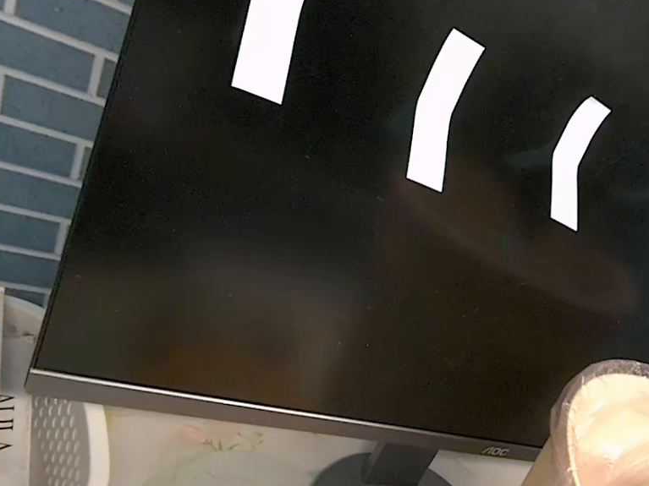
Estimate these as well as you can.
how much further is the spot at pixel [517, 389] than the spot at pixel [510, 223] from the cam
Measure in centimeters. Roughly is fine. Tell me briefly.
Roughly 8 centimeters farther from the camera.

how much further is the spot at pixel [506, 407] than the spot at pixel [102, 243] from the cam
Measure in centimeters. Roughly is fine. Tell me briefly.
Roughly 10 centimeters farther from the camera.

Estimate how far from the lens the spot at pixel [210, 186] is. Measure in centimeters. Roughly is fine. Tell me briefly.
The depth is 30 centimeters.

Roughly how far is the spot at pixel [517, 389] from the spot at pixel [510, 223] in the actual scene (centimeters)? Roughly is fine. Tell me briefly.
Around 14 centimeters.

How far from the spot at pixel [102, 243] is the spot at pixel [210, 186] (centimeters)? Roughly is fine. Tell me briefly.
Just about 6 centimeters.

